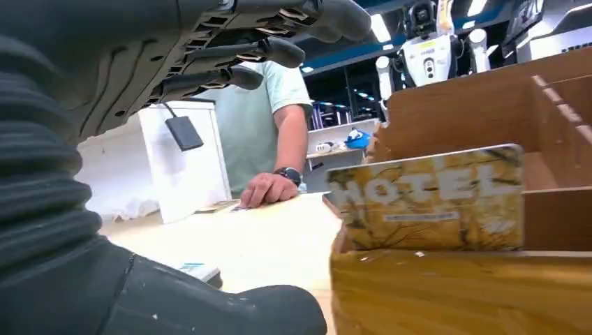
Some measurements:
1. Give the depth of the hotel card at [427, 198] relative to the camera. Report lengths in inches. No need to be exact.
Its depth is about 4 in.
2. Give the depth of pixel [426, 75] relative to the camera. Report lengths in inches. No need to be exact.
Its depth is about 73 in.
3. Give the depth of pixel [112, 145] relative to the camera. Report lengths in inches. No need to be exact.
Its depth is about 36 in.
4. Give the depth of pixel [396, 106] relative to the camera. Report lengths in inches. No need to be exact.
Its depth is about 10 in.
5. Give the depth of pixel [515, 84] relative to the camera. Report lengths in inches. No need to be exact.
Its depth is about 9 in.
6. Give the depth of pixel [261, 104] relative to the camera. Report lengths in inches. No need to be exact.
Its depth is about 36 in.
